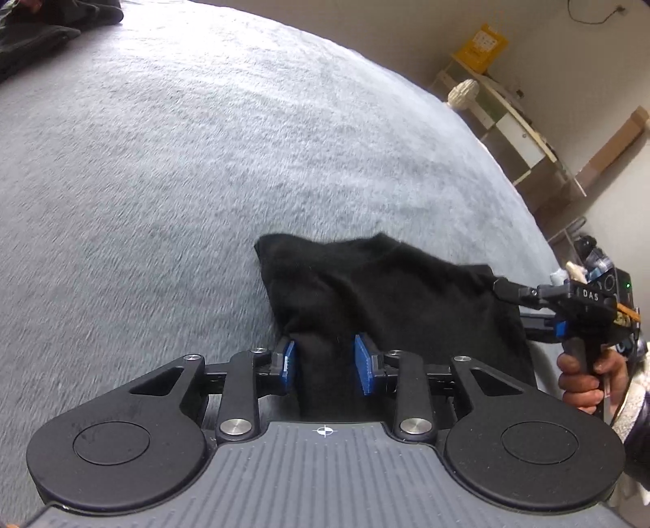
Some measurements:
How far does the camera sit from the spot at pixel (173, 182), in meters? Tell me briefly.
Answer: The camera sees the spot at pixel (173, 182) at a depth of 0.139 m.
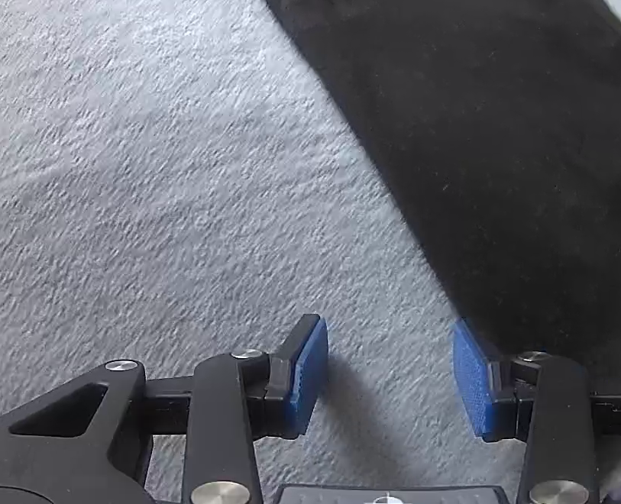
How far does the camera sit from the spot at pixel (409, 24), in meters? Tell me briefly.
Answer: The camera sees the spot at pixel (409, 24) at a depth of 0.300 m.
